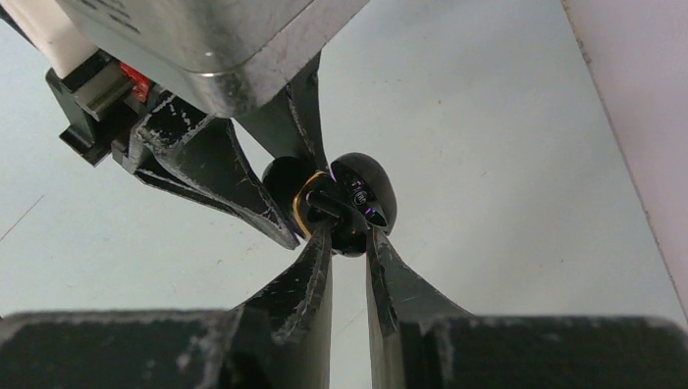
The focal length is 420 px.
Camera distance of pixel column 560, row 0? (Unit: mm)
Approx. 559 millimetres

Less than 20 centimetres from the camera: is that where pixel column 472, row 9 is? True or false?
False

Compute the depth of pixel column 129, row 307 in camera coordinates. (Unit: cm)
Approx. 36.7 centimetres

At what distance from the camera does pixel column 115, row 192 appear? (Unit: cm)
Approx. 36.1 centimetres

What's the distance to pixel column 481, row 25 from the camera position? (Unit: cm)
Approx. 50.6 centimetres

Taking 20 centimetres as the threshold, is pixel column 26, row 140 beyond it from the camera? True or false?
True

